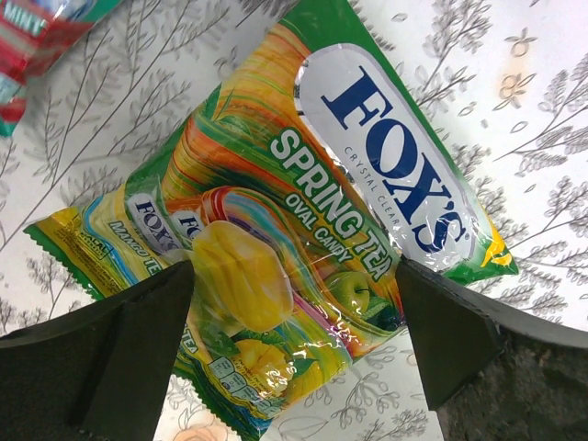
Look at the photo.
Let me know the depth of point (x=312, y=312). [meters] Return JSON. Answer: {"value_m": 0.145}
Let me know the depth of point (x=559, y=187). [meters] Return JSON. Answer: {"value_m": 0.156}
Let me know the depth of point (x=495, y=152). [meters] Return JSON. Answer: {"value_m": 0.153}
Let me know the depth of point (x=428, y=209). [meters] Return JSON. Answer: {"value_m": 0.133}
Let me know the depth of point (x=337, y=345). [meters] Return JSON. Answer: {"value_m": 0.150}
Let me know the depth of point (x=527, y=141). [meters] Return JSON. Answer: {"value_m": 0.151}
